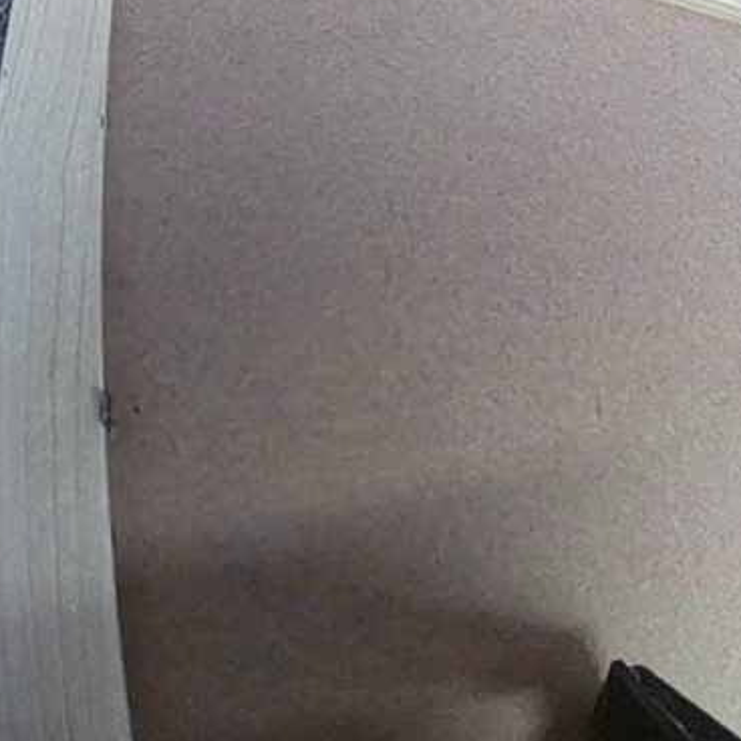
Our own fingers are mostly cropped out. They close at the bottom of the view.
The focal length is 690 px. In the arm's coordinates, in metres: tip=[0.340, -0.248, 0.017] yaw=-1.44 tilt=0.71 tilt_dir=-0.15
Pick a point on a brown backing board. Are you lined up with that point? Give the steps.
Brown backing board: at (536, 333)
Spot straight below the gripper: (313, 717)
Gap right in the image ≈ 0.041 m
Gap up in the image ≈ 0.062 m
Image right, in the arm's axes = (cos(yaw), sin(yaw)) = (cos(-1.44), sin(-1.44)) = (0.130, -0.991)
Image up, in the arm's axes = (-sin(yaw), cos(yaw)) = (0.991, 0.130)
Move = gap right × image right + gap up × image up = 0.041 × (0.130, -0.991) + 0.062 × (0.991, 0.130) = (0.067, -0.033) m
Goal = tip + move = (0.340, -0.248) + (0.067, -0.033) = (0.407, -0.281) m
Distance to move = √(0.067² + (-0.033)²) = 0.075 m
Lined up (within 0.02 m)? 0.075 ≥ 0.02, so no
